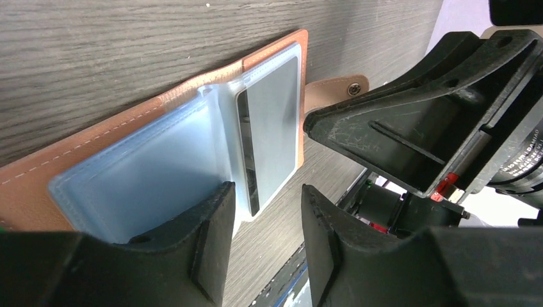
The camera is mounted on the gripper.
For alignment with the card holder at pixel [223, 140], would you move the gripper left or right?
left
